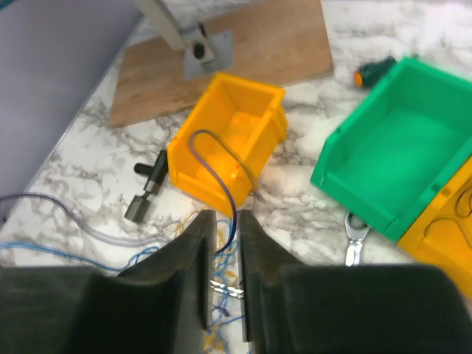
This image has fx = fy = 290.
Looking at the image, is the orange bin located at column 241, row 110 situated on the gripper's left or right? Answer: right
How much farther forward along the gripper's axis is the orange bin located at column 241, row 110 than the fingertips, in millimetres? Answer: 316 mm
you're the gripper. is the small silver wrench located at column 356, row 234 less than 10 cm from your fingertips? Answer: no
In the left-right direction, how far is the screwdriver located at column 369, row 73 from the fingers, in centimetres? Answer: right by 19.2 cm
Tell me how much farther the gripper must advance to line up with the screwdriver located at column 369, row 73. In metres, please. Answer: 0.288 m
